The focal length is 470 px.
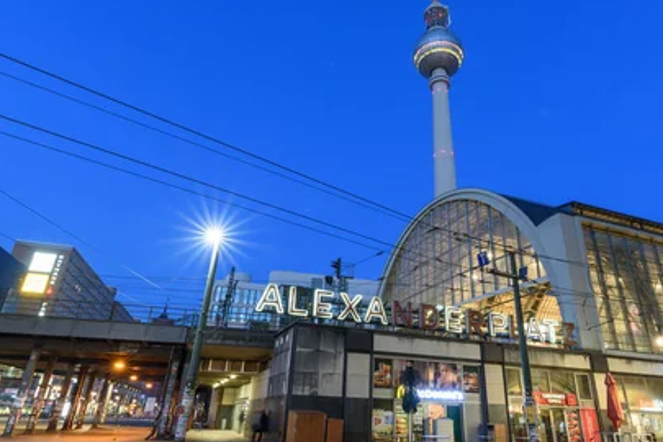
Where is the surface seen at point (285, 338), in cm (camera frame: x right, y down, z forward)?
(-237, 636, 2681)

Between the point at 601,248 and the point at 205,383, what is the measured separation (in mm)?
41822

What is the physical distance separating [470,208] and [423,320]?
776 inches

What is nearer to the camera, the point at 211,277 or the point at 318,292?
the point at 211,277

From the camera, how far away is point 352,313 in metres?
27.5

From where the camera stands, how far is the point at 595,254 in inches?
1370

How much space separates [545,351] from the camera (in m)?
29.8

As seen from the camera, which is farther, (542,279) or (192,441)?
(542,279)

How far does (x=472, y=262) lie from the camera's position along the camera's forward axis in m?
43.1

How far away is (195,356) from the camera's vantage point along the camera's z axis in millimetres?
21221

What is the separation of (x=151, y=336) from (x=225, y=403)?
2702 cm

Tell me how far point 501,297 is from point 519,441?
14.9m

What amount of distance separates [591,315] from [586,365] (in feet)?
12.2

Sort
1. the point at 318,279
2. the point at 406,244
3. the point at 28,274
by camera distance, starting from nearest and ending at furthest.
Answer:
the point at 28,274, the point at 406,244, the point at 318,279

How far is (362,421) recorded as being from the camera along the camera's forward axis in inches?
981

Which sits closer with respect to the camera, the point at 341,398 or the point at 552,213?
the point at 341,398

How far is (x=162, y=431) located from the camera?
91.4 ft

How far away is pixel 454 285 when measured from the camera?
44.9m

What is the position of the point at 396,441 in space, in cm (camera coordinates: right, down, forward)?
(355, 1153, 2559)

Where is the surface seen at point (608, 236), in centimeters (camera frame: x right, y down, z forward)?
(2220, 132, 3617)

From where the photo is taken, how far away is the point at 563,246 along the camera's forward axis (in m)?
33.9

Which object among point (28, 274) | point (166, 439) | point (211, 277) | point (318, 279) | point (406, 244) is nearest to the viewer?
point (211, 277)

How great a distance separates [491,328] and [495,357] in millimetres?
2064
